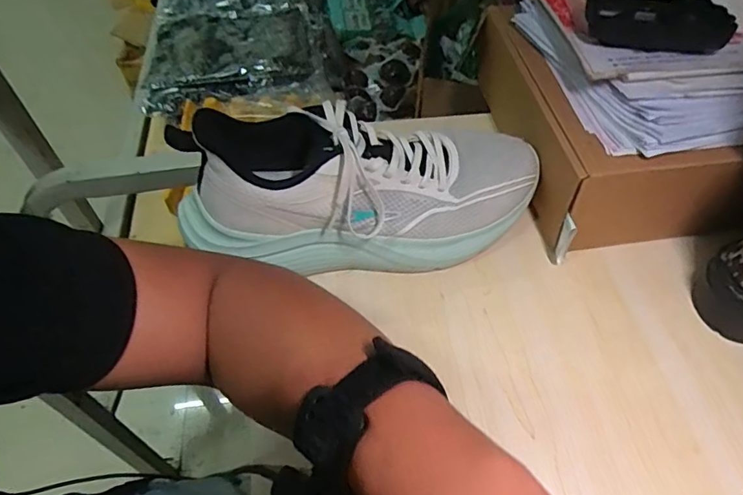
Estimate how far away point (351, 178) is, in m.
0.35
